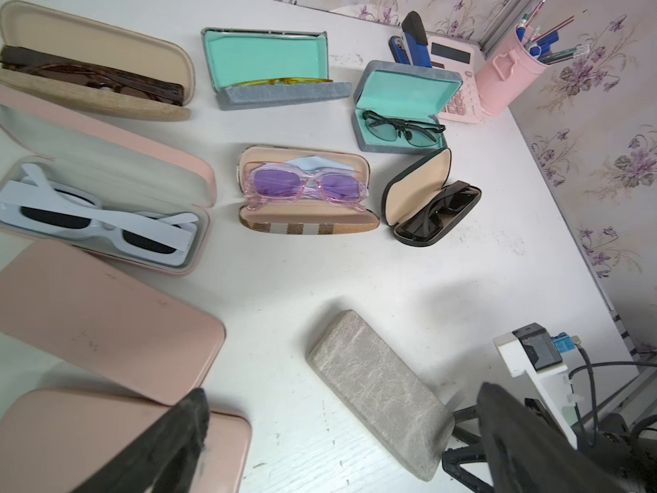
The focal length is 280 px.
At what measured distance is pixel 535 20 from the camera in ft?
1.907

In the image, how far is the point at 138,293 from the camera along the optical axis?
24.5 centimetres

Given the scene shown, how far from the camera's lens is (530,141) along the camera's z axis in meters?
0.628

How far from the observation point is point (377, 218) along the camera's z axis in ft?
1.077

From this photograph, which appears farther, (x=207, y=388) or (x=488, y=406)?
(x=207, y=388)

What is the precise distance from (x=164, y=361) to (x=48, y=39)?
1.029 feet

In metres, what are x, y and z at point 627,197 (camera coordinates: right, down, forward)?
(0.580, -0.088, 0.490)

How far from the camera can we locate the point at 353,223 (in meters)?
0.302

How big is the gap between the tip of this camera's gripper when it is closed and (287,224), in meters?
0.200

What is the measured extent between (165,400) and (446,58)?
0.643 meters

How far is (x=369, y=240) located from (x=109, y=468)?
31.5 centimetres

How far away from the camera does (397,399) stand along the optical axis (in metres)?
0.286

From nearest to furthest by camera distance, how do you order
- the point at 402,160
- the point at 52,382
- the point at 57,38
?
the point at 52,382, the point at 57,38, the point at 402,160

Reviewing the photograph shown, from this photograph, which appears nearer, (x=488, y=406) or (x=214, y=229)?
(x=488, y=406)

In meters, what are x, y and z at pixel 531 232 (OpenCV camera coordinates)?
(0.362, -0.023, 0.462)

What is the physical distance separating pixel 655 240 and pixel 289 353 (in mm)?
678

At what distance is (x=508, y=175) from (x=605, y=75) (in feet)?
0.899

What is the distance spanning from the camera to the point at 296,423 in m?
0.269

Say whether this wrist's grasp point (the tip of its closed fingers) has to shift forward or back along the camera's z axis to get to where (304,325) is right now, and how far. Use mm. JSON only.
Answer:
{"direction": "forward", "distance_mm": 205}

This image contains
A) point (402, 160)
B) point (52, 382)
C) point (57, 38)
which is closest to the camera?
point (52, 382)

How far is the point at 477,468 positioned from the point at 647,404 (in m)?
0.385

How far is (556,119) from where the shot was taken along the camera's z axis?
576 mm

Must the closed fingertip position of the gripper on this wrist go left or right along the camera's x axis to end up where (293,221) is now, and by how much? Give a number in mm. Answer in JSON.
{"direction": "left", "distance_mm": 41}

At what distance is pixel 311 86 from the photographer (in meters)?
0.341

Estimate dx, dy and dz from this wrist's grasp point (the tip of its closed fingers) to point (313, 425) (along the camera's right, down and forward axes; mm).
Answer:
(-20, 114, 178)

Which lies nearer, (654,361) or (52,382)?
(52,382)

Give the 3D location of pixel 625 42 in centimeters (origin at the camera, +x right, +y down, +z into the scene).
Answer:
(55.2, -35.5, 46.6)
